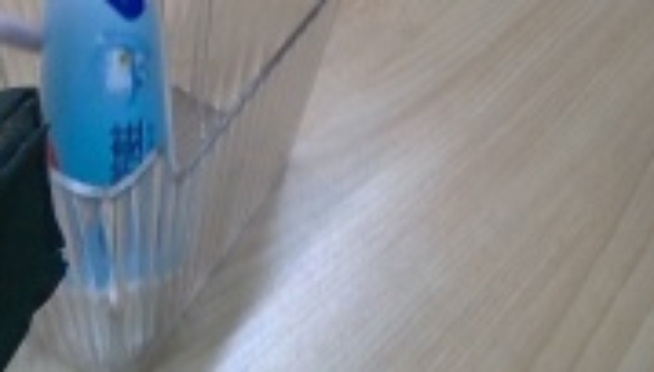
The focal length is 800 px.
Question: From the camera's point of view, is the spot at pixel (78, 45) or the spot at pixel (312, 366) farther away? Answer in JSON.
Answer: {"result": "spot at pixel (312, 366)"}

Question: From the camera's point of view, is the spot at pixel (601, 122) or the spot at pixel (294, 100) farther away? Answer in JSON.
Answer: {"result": "spot at pixel (601, 122)"}

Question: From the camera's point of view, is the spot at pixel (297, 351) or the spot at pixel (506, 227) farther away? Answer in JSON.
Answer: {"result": "spot at pixel (506, 227)"}

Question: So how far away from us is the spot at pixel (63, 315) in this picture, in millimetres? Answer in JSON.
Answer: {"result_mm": 190}

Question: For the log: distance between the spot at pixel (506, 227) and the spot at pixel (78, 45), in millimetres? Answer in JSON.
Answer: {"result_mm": 157}

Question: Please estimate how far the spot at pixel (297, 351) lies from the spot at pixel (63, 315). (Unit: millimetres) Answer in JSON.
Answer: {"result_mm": 72}

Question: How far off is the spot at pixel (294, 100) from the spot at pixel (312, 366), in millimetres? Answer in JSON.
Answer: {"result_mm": 77}

